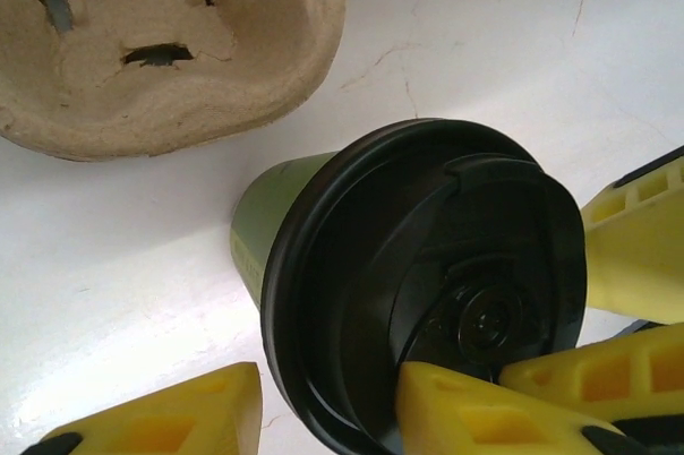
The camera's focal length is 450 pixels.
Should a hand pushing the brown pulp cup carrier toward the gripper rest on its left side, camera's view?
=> yes
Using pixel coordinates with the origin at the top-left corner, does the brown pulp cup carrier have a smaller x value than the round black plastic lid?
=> yes
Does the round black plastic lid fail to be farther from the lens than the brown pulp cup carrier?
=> yes
